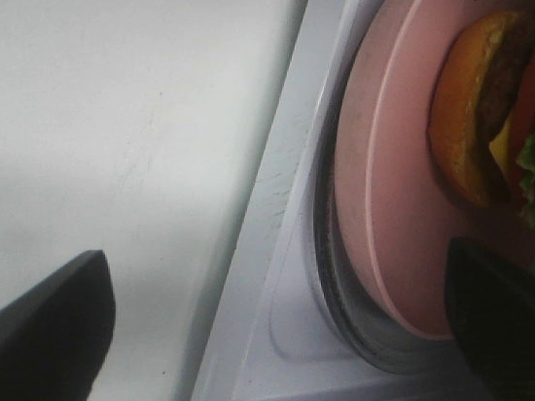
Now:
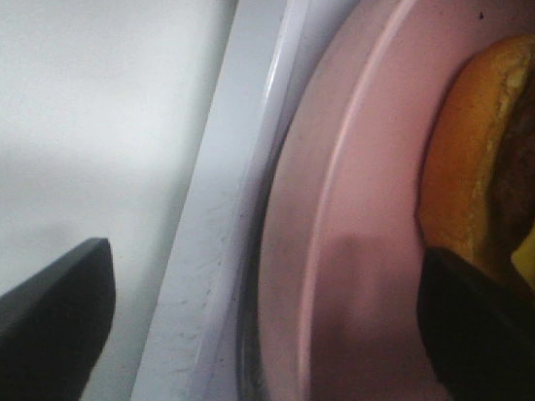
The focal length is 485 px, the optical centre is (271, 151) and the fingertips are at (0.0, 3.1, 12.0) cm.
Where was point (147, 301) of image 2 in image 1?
[248, 172]
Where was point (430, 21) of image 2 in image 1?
[440, 2]
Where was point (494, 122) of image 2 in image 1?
[481, 63]
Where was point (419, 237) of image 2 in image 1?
[429, 147]
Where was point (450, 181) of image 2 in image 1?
[451, 103]
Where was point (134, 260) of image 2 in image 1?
[238, 143]
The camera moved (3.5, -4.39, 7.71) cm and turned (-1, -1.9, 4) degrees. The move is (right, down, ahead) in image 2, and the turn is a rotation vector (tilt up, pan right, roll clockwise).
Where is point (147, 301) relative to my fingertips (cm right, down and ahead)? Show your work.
In image 1: (248, 172)
Lens distortion: small
Corrected for the turn = (248, 172) rotated by (1, 1.9, -4) degrees = (265, 165)
Parallax in y = 165 − 301 = -136 px
Pixels from centre = 165 − 151 = 14 px
Depth = (focal length × move down − pixels from centre × move ahead) / parallax = (485 × (-4.39) − 14 × 7.71) / (-136) = (-2129.15 − 107.94) / (-136) = -2237.09 / (-136) = 16.4 cm
Right of the camera = (x − centre x) × depth / focal length = (147 − 271) × 16.4 / 485 = -4.2 cm
Down from the camera = (y − centre y) × depth / focal length = (301 − 151) × 16.4 / 485 = 5.1 cm
Offset = (right, down, depth) − fingertips = (-4.2, 5.1, 16.4) − (0.0, 3.1, 12.0) = (-4.2, 2.0, 4.4) cm
If I closed now, would that point be between the fingertips? no
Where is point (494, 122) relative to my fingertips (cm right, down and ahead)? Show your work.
In image 1: (481, 63)
Lens distortion: small
Corrected for the turn = (481, 63) rotated by (1, 1.9, -4) degrees = (494, 38)
Parallax in y = 38 − 122 = -84 px
Pixels from centre = 38 − 151 = -113 px
Depth = (focal length × move down − pixels from centre × move ahead) / parallax = (485 × (-4.39) − (-113) × 7.71) / (-84) = (-2129.15 − (-871.23)) / (-84) = -1257.92 / (-84) = 15.0 cm
Right of the camera = (x − centre x) × depth / focal length = (494 − 271) × 15.0 / 485 = 6.9 cm
Down from the camera = (y − centre y) × depth / focal length = (122 − 151) × 15.0 / 485 = -0.9 cm
Offset = (right, down, depth) − fingertips = (6.9, -0.9, 15.0) − (0.0, 3.1, 12.0) = (6.9, -4.0, 3.0) cm
If I closed now, would that point be between the fingertips? no
